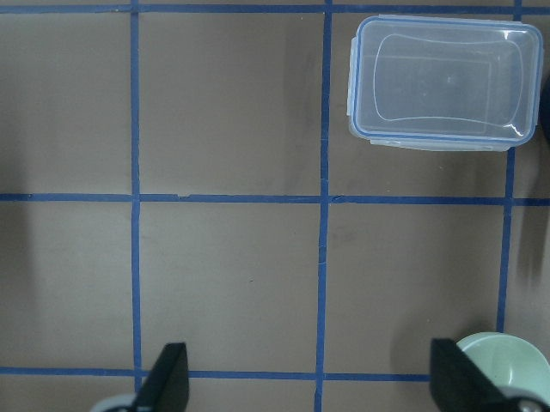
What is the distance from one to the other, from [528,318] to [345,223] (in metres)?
0.28

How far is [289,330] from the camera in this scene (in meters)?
0.53

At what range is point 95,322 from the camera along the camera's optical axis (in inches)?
20.92

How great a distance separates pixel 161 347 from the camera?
1.748 feet

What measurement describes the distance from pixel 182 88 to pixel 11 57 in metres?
0.22

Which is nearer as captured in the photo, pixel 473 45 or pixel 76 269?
pixel 473 45

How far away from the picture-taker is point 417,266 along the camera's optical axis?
0.52 meters

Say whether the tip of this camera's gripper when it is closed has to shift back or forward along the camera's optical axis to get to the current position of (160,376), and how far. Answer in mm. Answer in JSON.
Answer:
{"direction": "back", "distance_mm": 39}

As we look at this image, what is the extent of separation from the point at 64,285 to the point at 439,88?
525 mm

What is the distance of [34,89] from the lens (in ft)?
1.67

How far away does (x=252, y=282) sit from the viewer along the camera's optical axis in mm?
525

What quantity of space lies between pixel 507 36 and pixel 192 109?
371 millimetres

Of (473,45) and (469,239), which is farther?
(469,239)

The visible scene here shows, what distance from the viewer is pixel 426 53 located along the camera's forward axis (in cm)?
43.5

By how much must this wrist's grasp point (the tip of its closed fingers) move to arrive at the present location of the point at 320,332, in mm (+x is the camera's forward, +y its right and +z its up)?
(370, 46, -109)

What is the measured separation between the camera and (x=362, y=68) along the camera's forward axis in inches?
16.64

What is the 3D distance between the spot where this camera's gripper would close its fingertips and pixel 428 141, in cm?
34.4

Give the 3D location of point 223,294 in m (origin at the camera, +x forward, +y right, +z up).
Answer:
(0.527, -0.070, -0.116)

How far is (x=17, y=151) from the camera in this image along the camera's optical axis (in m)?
0.52

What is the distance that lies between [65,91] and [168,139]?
14.5 cm

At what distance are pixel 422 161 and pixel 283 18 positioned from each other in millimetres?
252

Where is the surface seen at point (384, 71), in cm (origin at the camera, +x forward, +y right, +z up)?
(43.0, 11.7, 14.7)

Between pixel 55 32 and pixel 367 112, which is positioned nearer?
pixel 367 112

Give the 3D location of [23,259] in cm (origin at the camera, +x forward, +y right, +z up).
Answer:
(52.7, -33.5, -6.9)

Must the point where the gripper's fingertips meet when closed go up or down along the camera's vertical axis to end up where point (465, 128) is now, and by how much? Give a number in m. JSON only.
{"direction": "up", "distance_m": 0.145}
